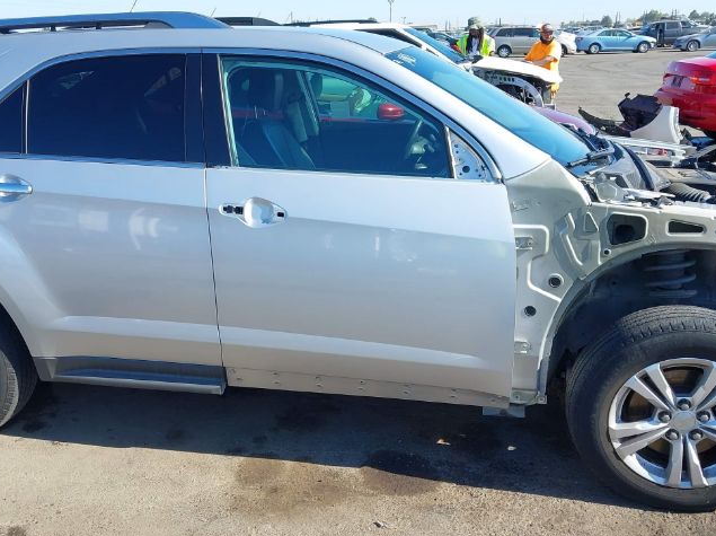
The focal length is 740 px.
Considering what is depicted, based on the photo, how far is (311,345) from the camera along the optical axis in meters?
3.11

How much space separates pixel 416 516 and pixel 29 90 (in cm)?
252

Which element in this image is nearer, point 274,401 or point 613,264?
point 613,264

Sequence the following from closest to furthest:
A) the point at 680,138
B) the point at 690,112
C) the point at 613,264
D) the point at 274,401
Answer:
the point at 613,264 < the point at 274,401 < the point at 680,138 < the point at 690,112

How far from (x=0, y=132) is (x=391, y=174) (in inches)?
70.8

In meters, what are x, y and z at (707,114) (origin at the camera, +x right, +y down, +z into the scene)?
(4.58, -2.02, 9.97)

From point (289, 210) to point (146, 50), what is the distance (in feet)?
3.36

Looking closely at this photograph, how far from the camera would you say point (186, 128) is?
314 cm

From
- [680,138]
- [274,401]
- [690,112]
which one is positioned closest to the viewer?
[274,401]

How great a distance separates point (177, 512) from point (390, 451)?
3.37 ft

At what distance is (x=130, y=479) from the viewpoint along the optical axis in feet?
10.9

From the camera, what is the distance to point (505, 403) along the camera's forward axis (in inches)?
124

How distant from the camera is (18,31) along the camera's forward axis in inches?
139

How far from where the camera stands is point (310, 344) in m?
3.11

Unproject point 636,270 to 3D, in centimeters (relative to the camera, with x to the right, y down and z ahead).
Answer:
(116, 1, 317)

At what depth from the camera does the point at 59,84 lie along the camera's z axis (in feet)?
10.7

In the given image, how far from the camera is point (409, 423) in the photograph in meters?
3.80

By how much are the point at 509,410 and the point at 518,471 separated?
1.36 ft

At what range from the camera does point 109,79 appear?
10.7 ft

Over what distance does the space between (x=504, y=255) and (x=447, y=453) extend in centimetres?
114

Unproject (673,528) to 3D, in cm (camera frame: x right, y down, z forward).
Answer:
(125, 103, 304)

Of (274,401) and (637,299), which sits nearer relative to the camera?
(637,299)

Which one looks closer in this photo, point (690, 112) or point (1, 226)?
point (1, 226)
